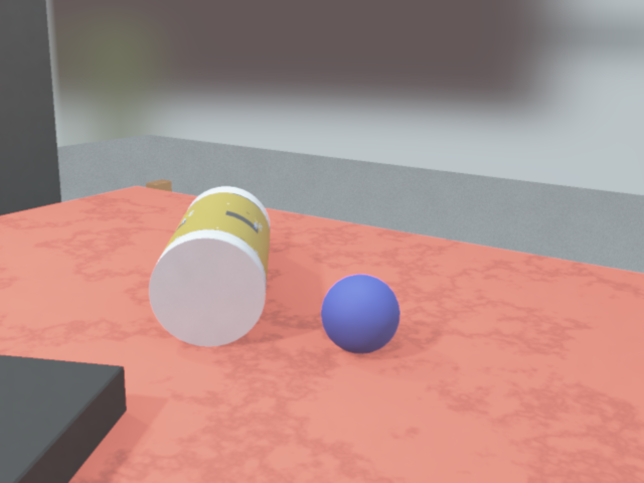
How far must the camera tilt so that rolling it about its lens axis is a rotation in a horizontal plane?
roughly 74 deg
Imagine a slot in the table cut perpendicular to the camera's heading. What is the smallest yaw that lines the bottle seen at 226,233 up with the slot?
roughly 87 deg
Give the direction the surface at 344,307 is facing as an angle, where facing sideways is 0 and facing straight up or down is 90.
roughly 28 deg
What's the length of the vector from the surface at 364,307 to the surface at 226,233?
roughly 3.1 inches
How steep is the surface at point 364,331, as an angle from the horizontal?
roughly 87 deg
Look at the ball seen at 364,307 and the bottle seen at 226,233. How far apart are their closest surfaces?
roughly 1.1 inches
